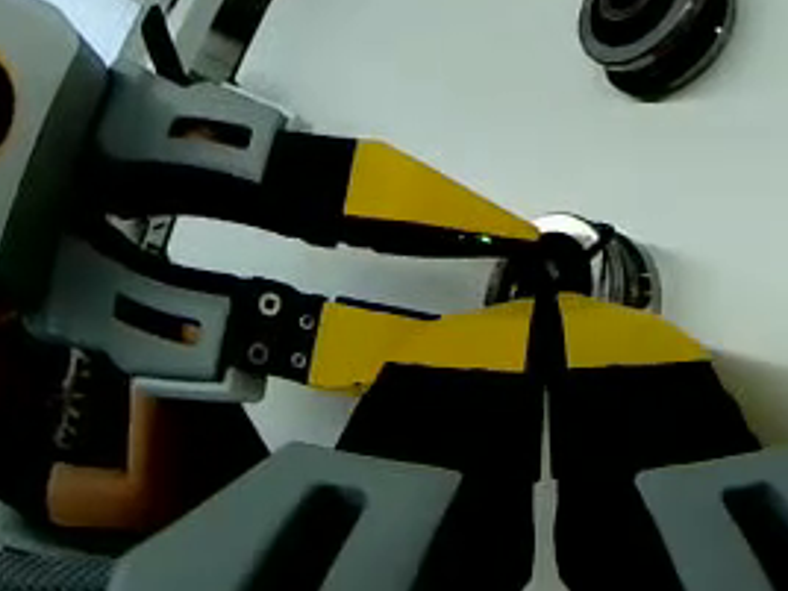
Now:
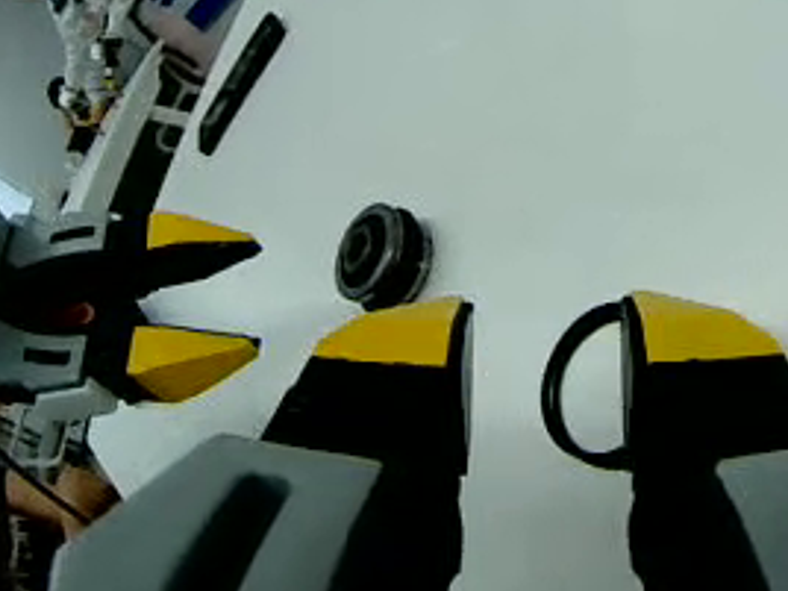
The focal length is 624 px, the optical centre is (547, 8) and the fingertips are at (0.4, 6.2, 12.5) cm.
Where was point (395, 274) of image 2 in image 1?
[689, 35]
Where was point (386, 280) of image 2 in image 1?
[674, 42]
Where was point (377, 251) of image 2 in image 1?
[659, 0]
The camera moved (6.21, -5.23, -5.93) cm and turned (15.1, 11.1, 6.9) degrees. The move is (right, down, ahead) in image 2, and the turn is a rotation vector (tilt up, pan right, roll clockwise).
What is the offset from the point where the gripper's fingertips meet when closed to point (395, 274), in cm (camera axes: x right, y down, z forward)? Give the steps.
Match in image 1: (689, 35)
Lens distortion: too large to triangulate
Depth ≈ 20.5 cm
Right of the camera ≈ -5.5 cm
Down from the camera ≈ 9.6 cm
Offset = (right, down, depth) − fingertips = (-5.5, 9.6, 20.5) − (0.4, 6.2, 12.5) = (-5.9, 3.4, 8.0) cm
Between the fingers? no
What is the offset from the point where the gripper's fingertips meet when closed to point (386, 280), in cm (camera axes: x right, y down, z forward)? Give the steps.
Match in image 1: (674, 42)
Lens distortion: too large to triangulate
Depth ≈ 20.3 cm
Right of the camera ≈ -5.8 cm
Down from the camera ≈ 9.8 cm
Offset = (right, down, depth) − fingertips = (-5.8, 9.8, 20.3) − (0.4, 6.2, 12.5) = (-6.2, 3.6, 7.8) cm
Between the fingers? no
